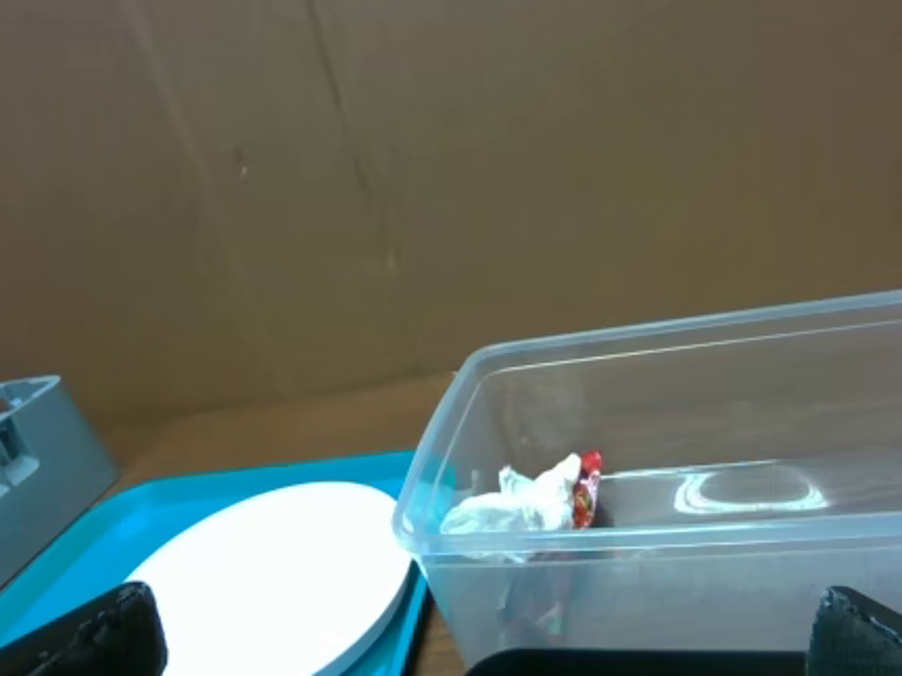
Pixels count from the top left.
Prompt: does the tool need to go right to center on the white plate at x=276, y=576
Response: No

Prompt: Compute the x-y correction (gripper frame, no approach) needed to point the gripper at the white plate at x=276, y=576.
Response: Left 128mm / down 215mm

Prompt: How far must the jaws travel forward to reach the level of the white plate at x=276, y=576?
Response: Around 253mm

